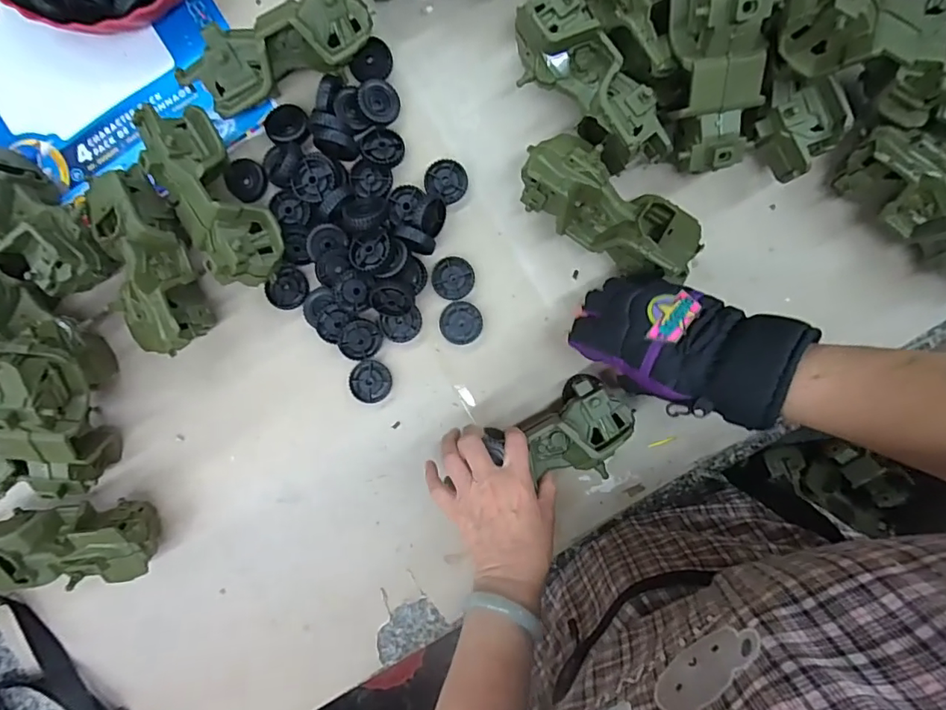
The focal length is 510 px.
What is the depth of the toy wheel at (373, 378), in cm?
53.6
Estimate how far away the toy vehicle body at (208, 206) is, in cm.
48.5
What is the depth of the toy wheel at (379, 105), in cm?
51.4
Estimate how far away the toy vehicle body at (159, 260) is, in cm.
50.7
